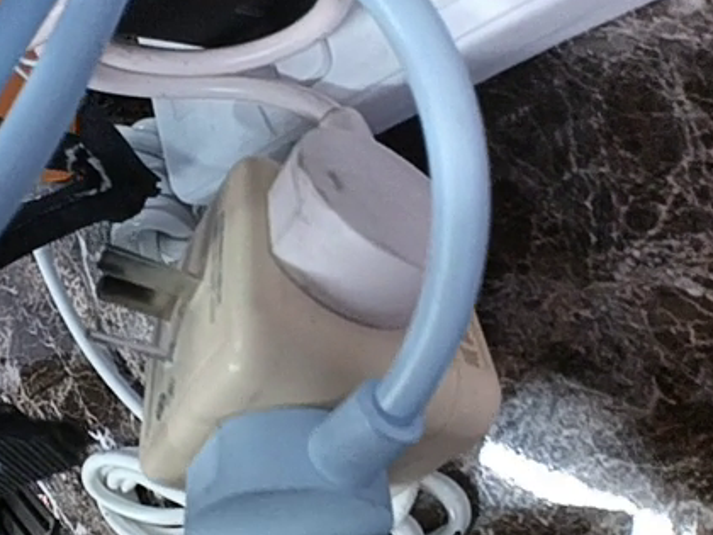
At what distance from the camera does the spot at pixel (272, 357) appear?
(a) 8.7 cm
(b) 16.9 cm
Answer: a
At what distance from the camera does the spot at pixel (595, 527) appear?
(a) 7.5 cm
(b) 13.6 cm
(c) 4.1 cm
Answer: b
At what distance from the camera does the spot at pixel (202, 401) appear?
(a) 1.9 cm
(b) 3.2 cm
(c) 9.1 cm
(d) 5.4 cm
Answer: c
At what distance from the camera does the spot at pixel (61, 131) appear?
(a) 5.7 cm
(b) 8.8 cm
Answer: a
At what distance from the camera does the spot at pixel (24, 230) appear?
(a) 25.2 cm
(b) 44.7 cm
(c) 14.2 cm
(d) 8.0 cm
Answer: c
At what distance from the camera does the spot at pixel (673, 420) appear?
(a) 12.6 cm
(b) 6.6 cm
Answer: a
